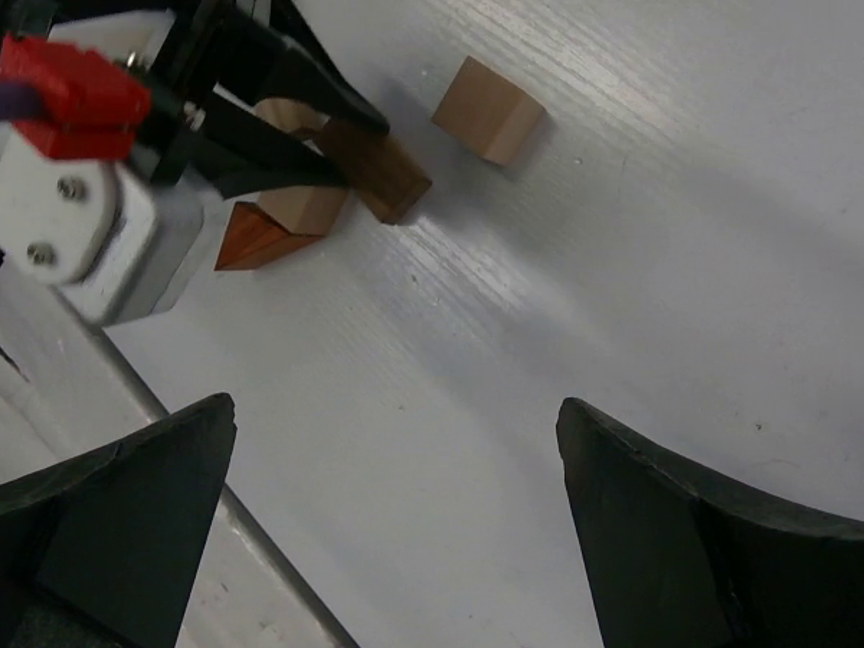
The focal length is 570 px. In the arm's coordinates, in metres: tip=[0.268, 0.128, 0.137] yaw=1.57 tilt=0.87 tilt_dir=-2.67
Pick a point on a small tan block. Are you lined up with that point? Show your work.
Small tan block: at (484, 111)
Going straight down, the gripper lands at: (538, 348)
Error right in the image ≈ -0.014 m
Error up in the image ≈ 0.098 m
Image right, in the arm's axes = (cos(yaw), sin(yaw)) = (cos(1.57), sin(1.57)) = (0.001, 1.000)
Image up, in the arm's axes = (-sin(yaw), cos(yaw)) = (-1.000, 0.001)
Move = error right · image right + error up · image up = -0.014 · (0.001, 1.000) + 0.098 · (-1.000, 0.001) = (-0.098, -0.014) m
Goal = tip + move = (0.268, 0.128) + (-0.098, -0.014) = (0.170, 0.114) m
Length of the move = √((-0.098)² + (-0.014)²) = 0.099 m
Lined up (within 0.02 m)? 0.099 ≥ 0.02, so no
